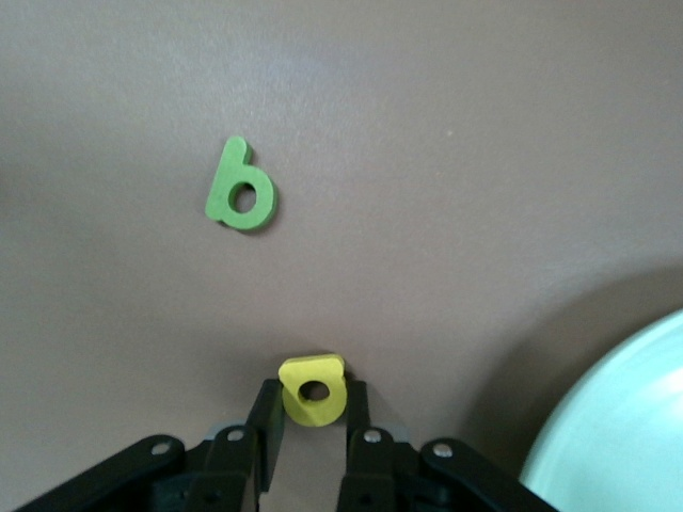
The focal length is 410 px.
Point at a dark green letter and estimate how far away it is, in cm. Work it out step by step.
Position in the image: (240, 187)
Edge pixels: (215, 176), (278, 196)
Span in the image = √((278 − 215)² + (196 − 176)²) = 66 px
Real span ≈ 2.5 cm
Depth = focal length × real span / span in the image = 410 × 2.5 / 66 = 15.5 cm
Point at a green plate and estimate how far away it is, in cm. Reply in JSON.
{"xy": [630, 437], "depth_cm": 15.0}
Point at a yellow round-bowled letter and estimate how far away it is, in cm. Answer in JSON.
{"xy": [313, 388], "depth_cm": 15.9}
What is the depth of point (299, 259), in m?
0.16
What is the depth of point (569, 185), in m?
0.16
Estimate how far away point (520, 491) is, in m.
0.10
